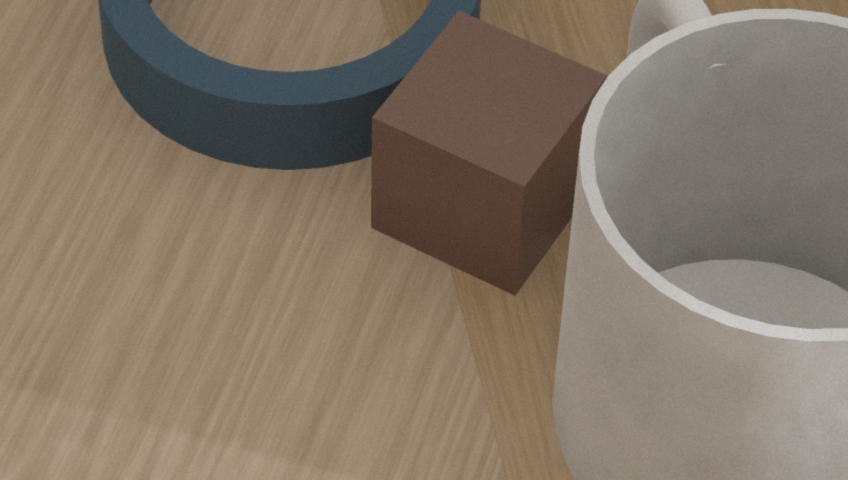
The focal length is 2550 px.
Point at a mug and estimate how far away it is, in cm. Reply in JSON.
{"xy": [728, 229], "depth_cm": 60.6}
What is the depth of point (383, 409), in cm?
58.9
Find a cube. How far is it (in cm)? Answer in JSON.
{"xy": [481, 151], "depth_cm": 58.6}
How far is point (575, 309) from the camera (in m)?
0.544
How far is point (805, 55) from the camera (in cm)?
55.8
